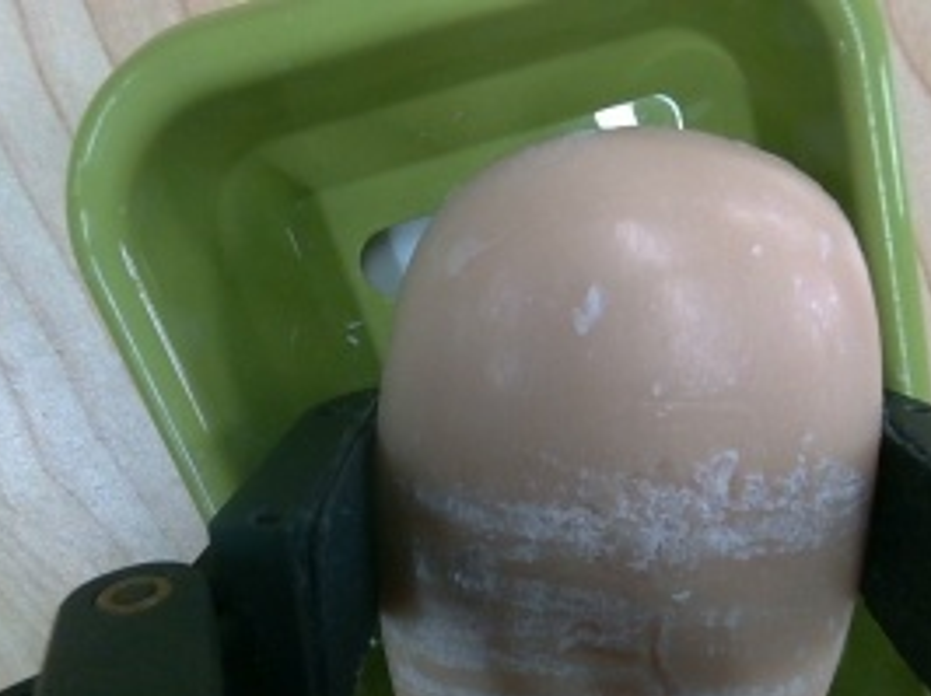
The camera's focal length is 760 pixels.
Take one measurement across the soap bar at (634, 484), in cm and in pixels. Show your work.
Actual span: about 5.2 cm
Edges: (379, 484), (869, 484)
Span in pixels = 869 - 379 = 490 px
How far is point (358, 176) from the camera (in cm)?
10.8
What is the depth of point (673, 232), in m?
0.068
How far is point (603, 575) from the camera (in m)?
0.071
